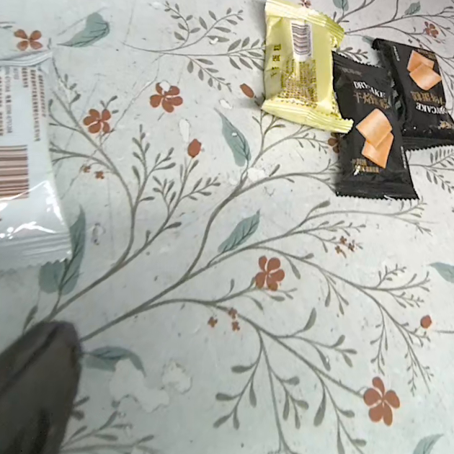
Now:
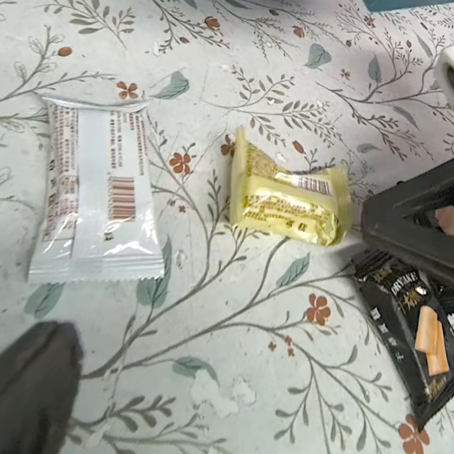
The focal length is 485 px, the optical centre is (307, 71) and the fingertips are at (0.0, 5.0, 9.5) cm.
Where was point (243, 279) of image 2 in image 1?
[176, 248]
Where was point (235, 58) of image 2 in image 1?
out of view
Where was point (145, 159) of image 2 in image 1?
[45, 121]
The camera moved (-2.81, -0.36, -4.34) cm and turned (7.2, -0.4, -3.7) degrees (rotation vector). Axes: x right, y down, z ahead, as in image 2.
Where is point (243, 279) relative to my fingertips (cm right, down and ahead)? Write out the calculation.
Same point in image 1: (176, 248)
Lens distortion: small
Corrected for the turn = (176, 248) rotated by (-7.2, 0.4, 3.7) degrees = (159, 311)
Parallax in x = 159 - 243 = -84 px
Pixels from centre = 159 - 307 = -148 px
Depth = (focal length × move right - pixels from centre × move ahead) / parallax = (485 × (-2.81) - (-148) × (-4.34)) / (-84) = (-1362.85 - 642.32) / (-84) = -2005.17 / (-84) = 23.9 cm
Right of the camera ≈ -3.1 cm
Down from the camera ≈ 9.6 cm
From the fingertips = (right, down, depth) - fingertips = (-3.1, 9.6, 23.9) - (0.0, 5.0, 9.5) = (-3.1, 4.6, 14.4) cm
If I closed now, would that point be between the fingertips? no
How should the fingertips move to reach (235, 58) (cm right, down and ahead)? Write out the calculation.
Same point in image 1: out of view, so can't triangulate
Estimated depth ≈ 33.2 cm
Right of the camera = (x - centre x) × depth / focal length = (235 - 307) × 33.2 / 485 = -4.9 cm
Down from the camera = (y - centre y) × depth / focal length = (58 - 71) × 33.2 / 485 = -0.9 cm
From the fingertips = (right, down, depth) - fingertips = (-4.9, -0.9, 33.2) - (0.0, 5.0, 9.5) = (-4.9, -5.9, 23.7) cm
If I closed now, would that point be between the fingertips? no
